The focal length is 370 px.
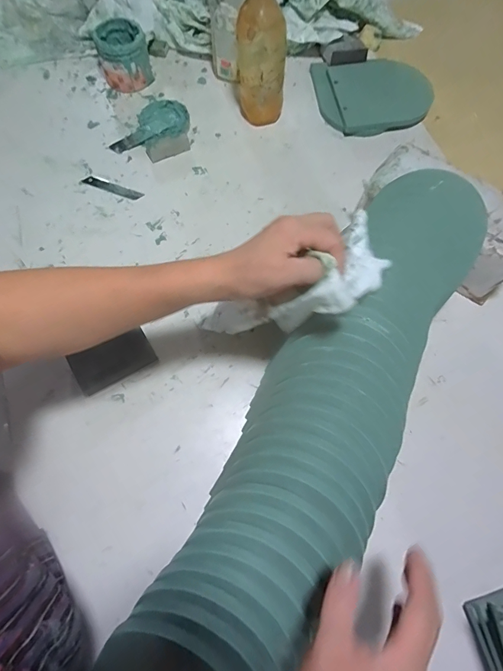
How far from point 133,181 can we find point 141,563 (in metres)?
0.548

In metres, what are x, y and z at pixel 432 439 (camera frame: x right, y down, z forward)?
(0.236, 0.136, 0.480)

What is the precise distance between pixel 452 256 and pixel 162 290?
0.340m

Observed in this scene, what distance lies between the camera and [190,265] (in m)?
0.326

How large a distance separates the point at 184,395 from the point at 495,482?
399 millimetres

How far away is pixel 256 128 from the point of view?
2.113ft

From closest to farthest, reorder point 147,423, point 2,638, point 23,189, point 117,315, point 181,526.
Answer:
point 2,638 → point 117,315 → point 181,526 → point 147,423 → point 23,189

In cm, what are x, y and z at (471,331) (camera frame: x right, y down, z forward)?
(31.3, -0.6, 52.4)

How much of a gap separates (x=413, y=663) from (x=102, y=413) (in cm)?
39.4

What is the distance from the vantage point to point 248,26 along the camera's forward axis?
514 mm

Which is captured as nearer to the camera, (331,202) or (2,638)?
(2,638)

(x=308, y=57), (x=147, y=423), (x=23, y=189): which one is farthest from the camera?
(x=308, y=57)

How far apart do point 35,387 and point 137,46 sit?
0.567m

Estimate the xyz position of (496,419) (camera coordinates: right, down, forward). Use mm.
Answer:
(318, 110, 479)

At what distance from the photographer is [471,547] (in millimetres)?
428

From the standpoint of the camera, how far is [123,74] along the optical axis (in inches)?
24.69

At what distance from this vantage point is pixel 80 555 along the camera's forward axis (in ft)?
1.349

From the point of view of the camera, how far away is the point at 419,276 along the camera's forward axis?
1.429 feet

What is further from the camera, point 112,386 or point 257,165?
point 257,165

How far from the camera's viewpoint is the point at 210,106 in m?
0.669

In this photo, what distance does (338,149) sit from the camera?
2.106 ft

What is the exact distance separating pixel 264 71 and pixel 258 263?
423 millimetres

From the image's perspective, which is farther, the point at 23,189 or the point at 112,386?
the point at 23,189
